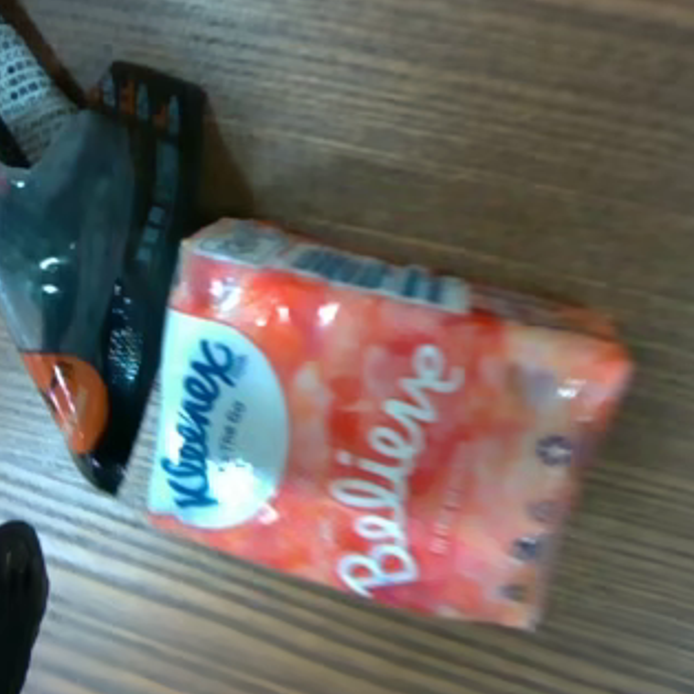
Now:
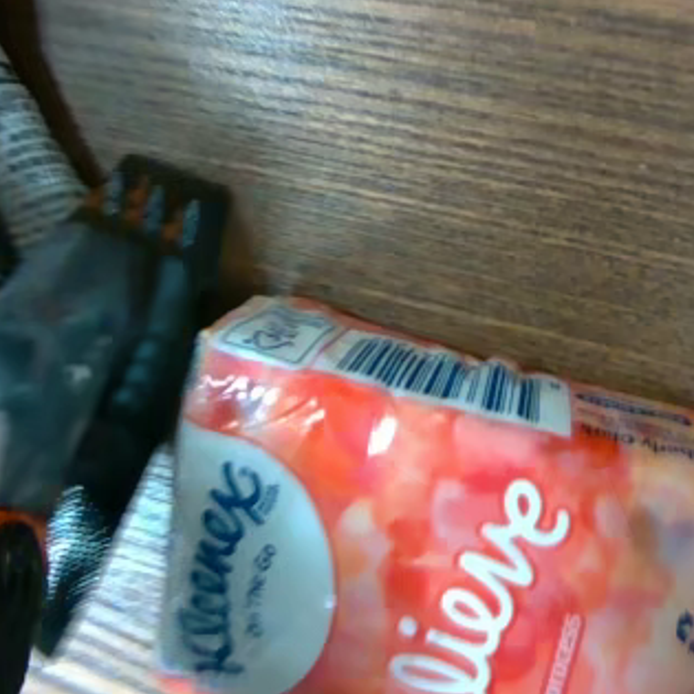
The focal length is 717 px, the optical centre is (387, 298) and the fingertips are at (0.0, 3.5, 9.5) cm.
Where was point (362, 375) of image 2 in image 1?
[310, 272]
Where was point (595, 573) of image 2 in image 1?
[481, 411]
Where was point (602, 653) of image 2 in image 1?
[486, 468]
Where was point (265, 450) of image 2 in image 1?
[234, 329]
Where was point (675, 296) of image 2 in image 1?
[553, 218]
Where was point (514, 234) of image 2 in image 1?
[430, 172]
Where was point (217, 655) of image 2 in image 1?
[196, 493]
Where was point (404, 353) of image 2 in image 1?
[342, 259]
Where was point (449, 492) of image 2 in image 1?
[375, 355]
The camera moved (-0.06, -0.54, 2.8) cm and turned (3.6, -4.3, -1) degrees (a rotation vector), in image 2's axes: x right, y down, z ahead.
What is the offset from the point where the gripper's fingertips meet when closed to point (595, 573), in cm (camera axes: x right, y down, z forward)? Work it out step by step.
Match in image 1: (481, 411)
Lens distortion: small
Corrected for the turn = (481, 411) rotated by (-3.6, 4.3, 1) degrees = (535, 462)
Parallax in y = 462 - 573 = -111 px
Pixels from centre = 462 - 298 = 164 px
Depth = (focal length · move down - pixels from centre · move ahead) / parallax = (717 · (-0.54) - 164 · 2.8) / (-111) = (-387.18 - 459.2) / (-111) = -846.38 / (-111) = 7.6 cm
Right of the camera = (x - centre x) · depth / focal length = (595 - 387) · 7.6 / 717 = 2.2 cm
Down from the camera = (y - centre y) · depth / focal length = (573 - 298) · 7.6 / 717 = 2.9 cm
Offset = (right, down, depth) - fingertips = (2.2, 2.9, 7.6) - (0.0, 3.5, 9.5) = (2.2, -0.6, -1.9) cm
Between the fingers? maybe
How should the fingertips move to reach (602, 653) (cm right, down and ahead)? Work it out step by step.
Match in image 1: (486, 468)
Lens distortion: small
Corrected for the turn = (486, 468) rotated by (-3.6, 4.3, 1) degrees = (540, 521)
Parallax in y = 521 - 653 = -132 px
Pixels from centre = 521 - 298 = 223 px
Depth = (focal length · move down - pixels from centre · move ahead) / parallax = (717 · (-0.54) - 223 · 2.8) / (-132) = (-387.18 - 624.4) / (-132) = -1011.58 / (-132) = 7.7 cm
Right of the camera = (x - centre x) · depth / focal length = (602 - 387) · 7.7 / 717 = 2.3 cm
Down from the camera = (y - centre y) · depth / focal length = (653 - 298) · 7.7 / 717 = 3.8 cm
Offset = (right, down, depth) - fingertips = (2.3, 3.8, 7.7) - (0.0, 3.5, 9.5) = (2.3, 0.3, -1.8) cm
Between the fingers? maybe
